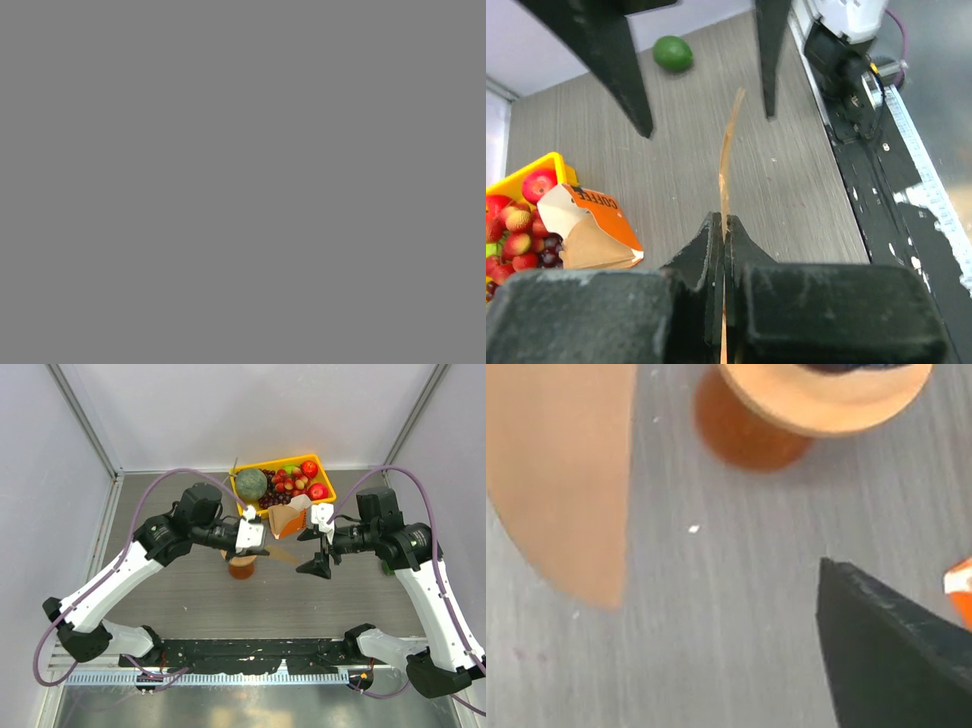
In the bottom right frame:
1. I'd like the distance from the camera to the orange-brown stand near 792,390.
approx. 0.36 meters
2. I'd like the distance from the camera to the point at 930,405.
approx. 0.53 meters
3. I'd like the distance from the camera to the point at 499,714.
approx. 0.44 meters
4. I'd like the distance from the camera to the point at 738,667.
approx. 0.48 meters
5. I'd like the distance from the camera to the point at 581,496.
approx. 0.16 meters
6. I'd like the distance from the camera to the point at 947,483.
approx. 0.53 meters
